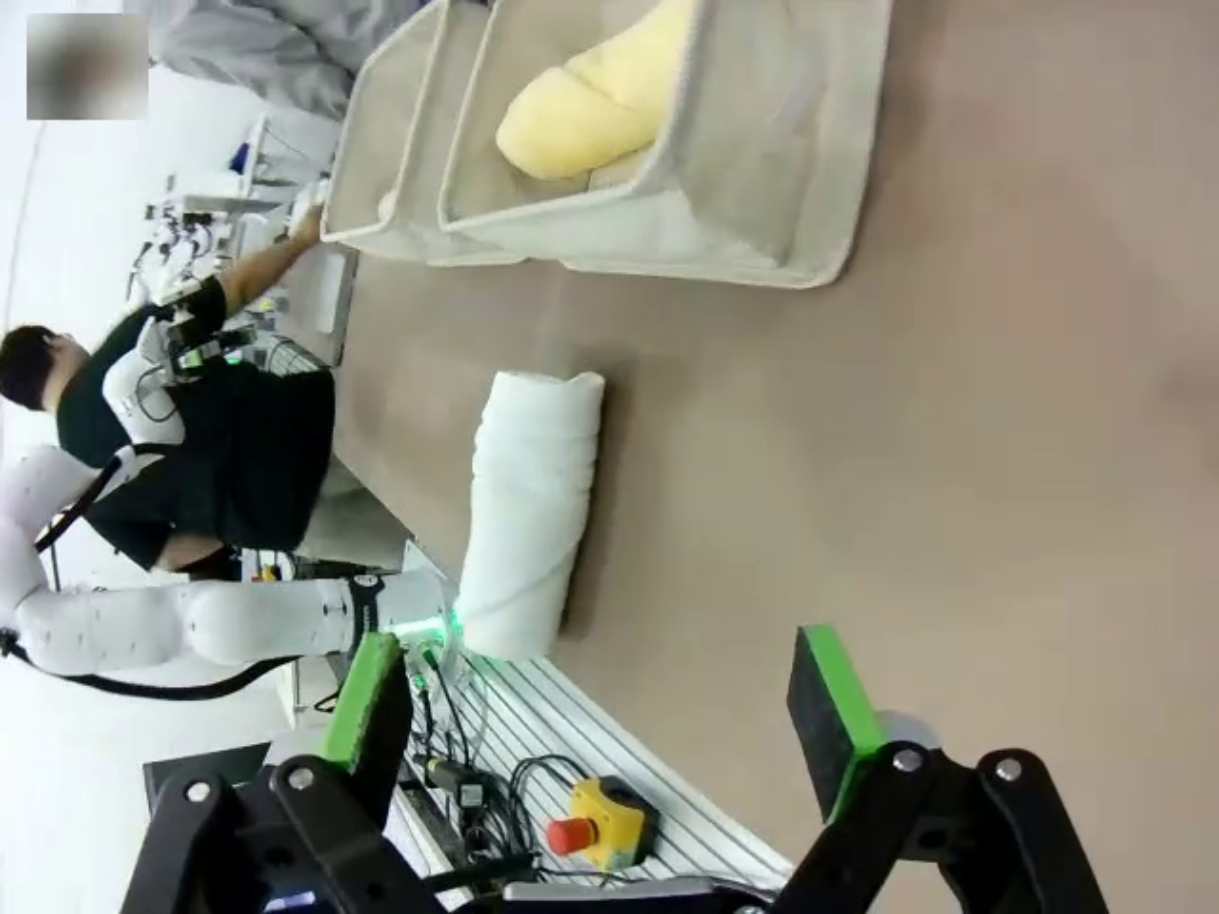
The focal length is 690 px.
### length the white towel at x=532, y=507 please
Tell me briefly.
20.5 centimeters end to end.

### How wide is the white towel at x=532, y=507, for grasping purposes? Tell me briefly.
Roughly 8.3 centimeters.

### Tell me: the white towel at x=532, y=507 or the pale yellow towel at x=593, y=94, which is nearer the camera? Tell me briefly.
The pale yellow towel sits closer.

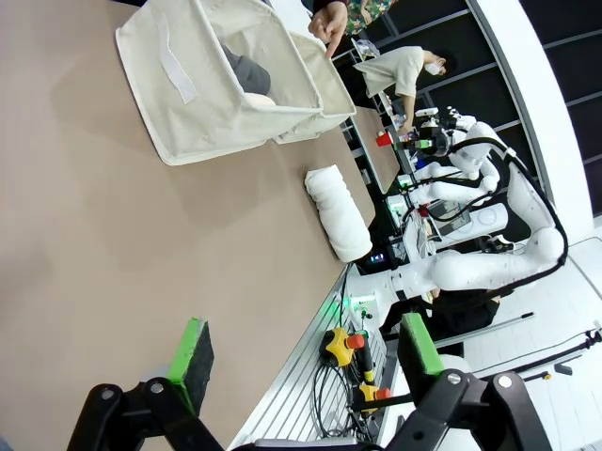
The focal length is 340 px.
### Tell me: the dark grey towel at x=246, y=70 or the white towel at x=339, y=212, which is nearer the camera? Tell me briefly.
The dark grey towel sits closer.

